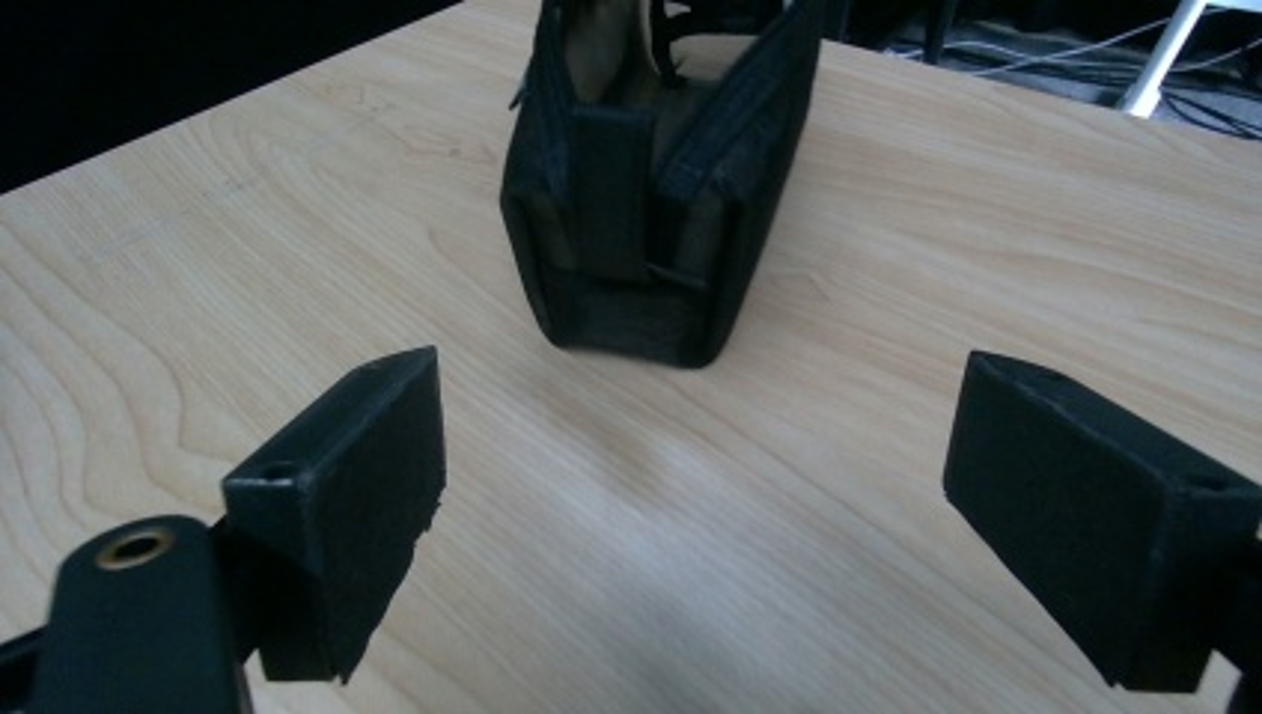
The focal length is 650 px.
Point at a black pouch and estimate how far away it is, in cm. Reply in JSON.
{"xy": [650, 153], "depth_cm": 14.0}
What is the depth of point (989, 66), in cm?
158.7
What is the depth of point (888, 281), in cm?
22.2
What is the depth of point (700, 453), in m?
0.177
